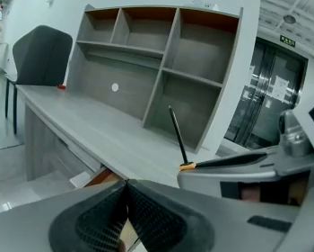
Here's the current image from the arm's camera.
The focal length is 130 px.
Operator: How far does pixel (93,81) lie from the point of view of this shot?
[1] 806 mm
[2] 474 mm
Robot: [1] 806 mm
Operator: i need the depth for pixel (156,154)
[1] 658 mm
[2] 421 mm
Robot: [2] 421 mm
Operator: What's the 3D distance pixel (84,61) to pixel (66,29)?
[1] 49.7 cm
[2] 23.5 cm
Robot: [1] 49.7 cm
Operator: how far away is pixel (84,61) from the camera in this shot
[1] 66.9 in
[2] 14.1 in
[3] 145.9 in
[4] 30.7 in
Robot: [4] 30.7 in
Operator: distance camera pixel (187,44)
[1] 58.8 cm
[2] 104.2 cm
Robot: [1] 58.8 cm
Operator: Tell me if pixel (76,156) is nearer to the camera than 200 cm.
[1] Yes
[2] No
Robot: [1] Yes
